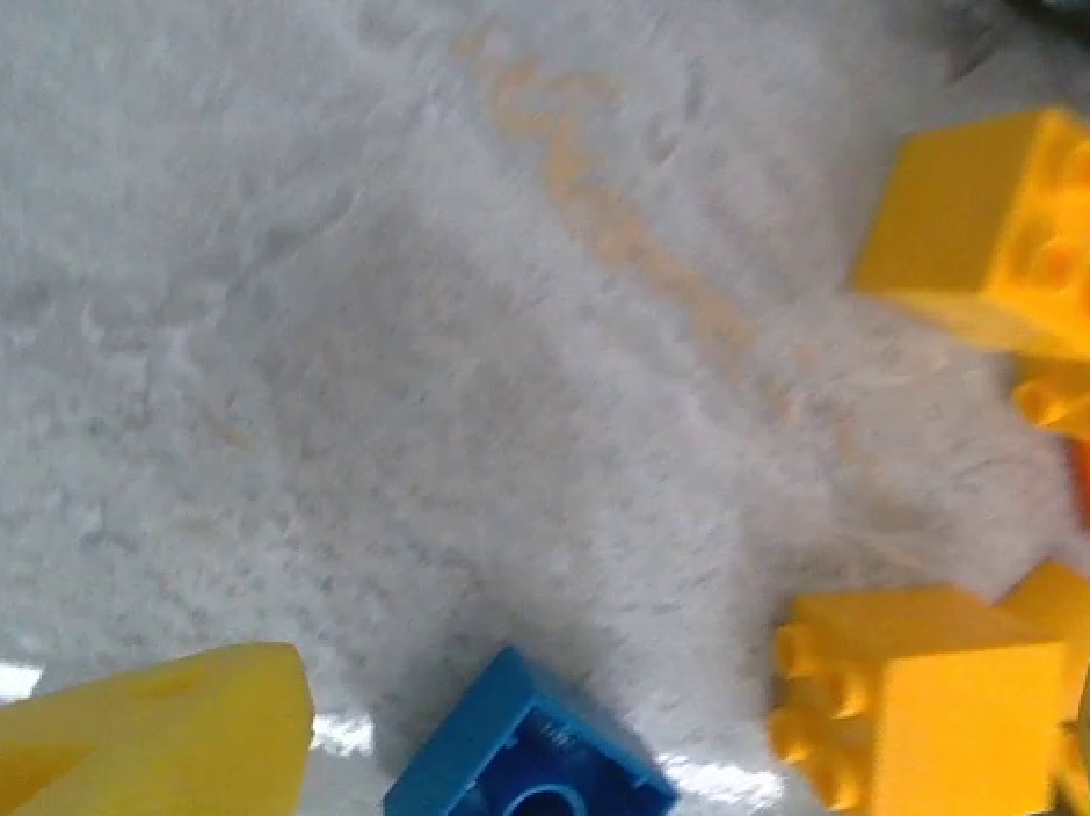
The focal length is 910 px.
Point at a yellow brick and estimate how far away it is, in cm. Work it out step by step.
Location: (914, 712)
Endpoints: (773, 715), (1056, 715)
Apparent span = 1056 - 773 = 283 px
True span ~ 4.9 cm
Depth = focal length * true span / apparent span = 910 * 4.9 / 283 = 15.8 cm
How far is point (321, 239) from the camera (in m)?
0.137
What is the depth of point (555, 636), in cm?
15.7
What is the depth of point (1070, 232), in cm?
14.1
